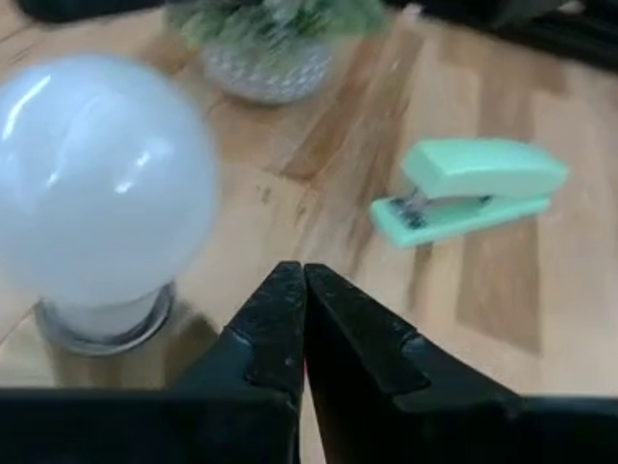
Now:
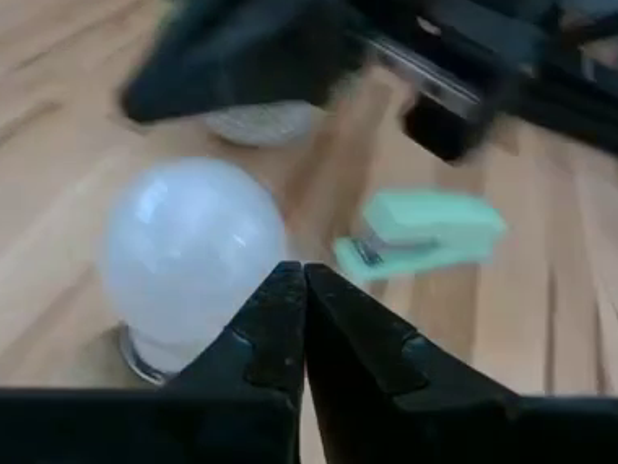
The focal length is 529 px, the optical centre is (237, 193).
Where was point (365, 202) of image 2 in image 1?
[402, 157]
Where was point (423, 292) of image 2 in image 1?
[476, 255]
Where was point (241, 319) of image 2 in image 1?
on the gripper
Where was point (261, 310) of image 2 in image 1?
on the gripper
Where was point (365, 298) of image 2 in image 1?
on the gripper
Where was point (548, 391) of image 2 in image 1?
out of view
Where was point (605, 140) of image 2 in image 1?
out of view
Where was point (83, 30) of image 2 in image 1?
out of view
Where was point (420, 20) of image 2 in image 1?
moved
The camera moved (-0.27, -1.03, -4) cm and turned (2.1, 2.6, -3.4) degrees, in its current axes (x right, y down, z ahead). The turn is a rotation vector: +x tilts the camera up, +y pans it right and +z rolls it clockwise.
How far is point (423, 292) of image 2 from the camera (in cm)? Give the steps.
Same point in image 1: (476, 255)
Lens distortion: small
Without the rotation = (476, 255) rotated by (-2.1, -2.6, 3.4) degrees = (444, 287)
Shift in x = 444 - 423 = 21 px
Pixels from centre = 444 - 237 = 207 px
Depth = (focal length * move right - pixels from centre * move ahead) / shift = (529 * (-0.27) - 207 * (-4)) / 21 = (-142.83 - (-828)) / 21 = 685.17 / 21 = 32.6 cm
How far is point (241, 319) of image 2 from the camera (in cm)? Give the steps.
Same point in image 1: it moves with the camera, so can't triangulate
Depth ~ 7.7 cm
